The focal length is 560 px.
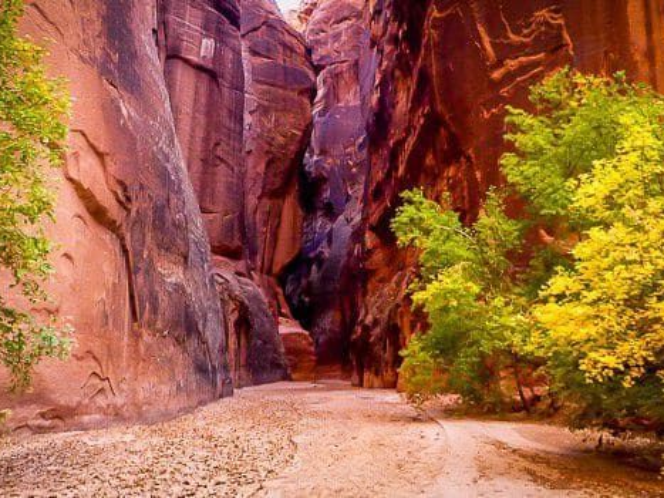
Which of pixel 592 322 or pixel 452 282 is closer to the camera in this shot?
pixel 592 322

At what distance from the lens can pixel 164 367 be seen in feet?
52.9

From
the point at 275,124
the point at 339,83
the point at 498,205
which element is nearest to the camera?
the point at 498,205

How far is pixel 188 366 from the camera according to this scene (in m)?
18.5

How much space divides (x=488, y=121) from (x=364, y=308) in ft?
65.5

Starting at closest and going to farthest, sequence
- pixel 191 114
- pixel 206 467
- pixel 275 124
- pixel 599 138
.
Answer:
pixel 206 467 → pixel 599 138 → pixel 191 114 → pixel 275 124

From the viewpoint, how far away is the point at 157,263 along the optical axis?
16765 millimetres

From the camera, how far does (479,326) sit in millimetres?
15209

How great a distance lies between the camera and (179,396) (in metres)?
17.1

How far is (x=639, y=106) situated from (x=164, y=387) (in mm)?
13846

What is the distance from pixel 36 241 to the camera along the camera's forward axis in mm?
7056

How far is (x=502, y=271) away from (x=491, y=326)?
346 cm

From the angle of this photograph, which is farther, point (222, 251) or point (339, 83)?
point (339, 83)

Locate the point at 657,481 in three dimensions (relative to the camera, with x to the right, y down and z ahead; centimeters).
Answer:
(455, 325, 784)

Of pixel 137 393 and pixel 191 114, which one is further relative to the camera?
pixel 191 114

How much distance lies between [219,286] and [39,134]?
27.1 meters

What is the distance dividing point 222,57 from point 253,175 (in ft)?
54.4

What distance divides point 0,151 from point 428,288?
35.9 feet

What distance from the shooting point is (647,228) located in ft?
23.3

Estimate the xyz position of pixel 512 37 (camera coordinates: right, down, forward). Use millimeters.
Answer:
(7798, -9125, 24181)

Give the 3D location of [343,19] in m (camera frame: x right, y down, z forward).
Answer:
(1.44, -29.30, 71.20)

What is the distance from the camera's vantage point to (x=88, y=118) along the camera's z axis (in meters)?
13.3

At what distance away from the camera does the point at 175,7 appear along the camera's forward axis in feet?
116
